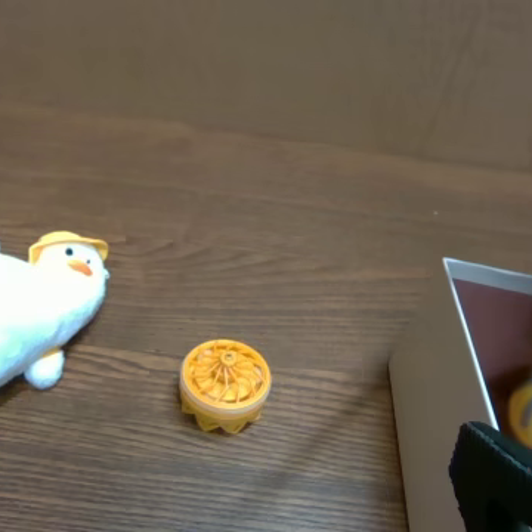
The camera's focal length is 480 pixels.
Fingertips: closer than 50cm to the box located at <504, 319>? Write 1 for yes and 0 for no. 1
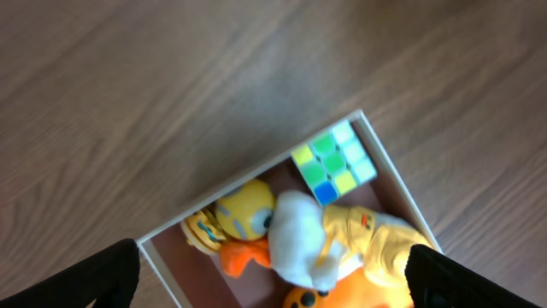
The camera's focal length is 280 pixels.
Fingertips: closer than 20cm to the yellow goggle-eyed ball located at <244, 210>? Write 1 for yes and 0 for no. 1
